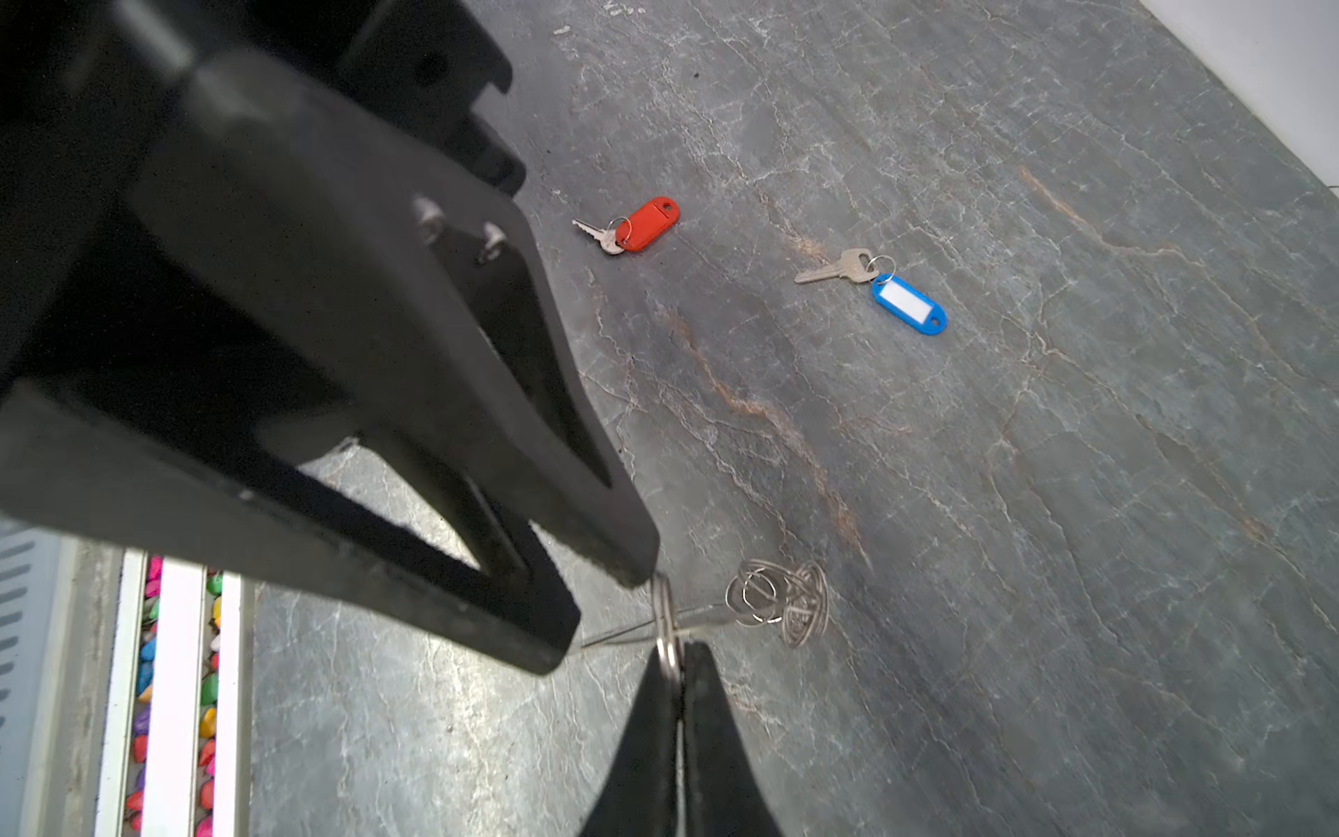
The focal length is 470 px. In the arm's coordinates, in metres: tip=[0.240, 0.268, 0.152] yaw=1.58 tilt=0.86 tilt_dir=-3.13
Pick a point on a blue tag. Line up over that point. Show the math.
Blue tag: pixel (899, 298)
Where the gripper would land: (671, 635)
Gap right in the image ~ 0.140 m
Gap up in the image ~ 0.174 m
Image right, in the arm's axes = (cos(yaw), sin(yaw)) = (cos(1.58), sin(1.58)) = (-0.009, 1.000)
Image up, in the arm's axes = (-sin(yaw), cos(yaw)) = (-1.000, -0.009)
Move = gap right * image right + gap up * image up = 0.140 * (-0.009, 1.000) + 0.174 * (-1.000, -0.009) = (-0.175, 0.138) m
Target = tip + move = (0.240, 0.268) + (-0.175, 0.138) = (0.065, 0.406) m
Distance to move = sqrt((-0.175)**2 + 0.138**2) = 0.223 m
Lined up before the move (within 0.02 m)? 0.223 >= 0.02, so no
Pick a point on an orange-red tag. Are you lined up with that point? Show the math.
Orange-red tag: pixel (653, 219)
Where the gripper would land: (671, 635)
Gap right in the image ~ -0.011 m
Gap up in the image ~ 0.233 m
Image right, in the arm's axes = (cos(yaw), sin(yaw)) = (cos(1.58), sin(1.58)) = (-0.009, 1.000)
Image up, in the arm's axes = (-sin(yaw), cos(yaw)) = (-1.000, -0.009)
Move = gap right * image right + gap up * image up = -0.011 * (-0.009, 1.000) + 0.233 * (-1.000, -0.009) = (-0.233, -0.013) m
Target = tip + move = (0.240, 0.268) + (-0.233, -0.013) = (0.007, 0.255) m
Distance to move = sqrt((-0.233)**2 + (-0.013)**2) = 0.233 m
Lined up (within 0.02 m)? 0.233 >= 0.02, so no
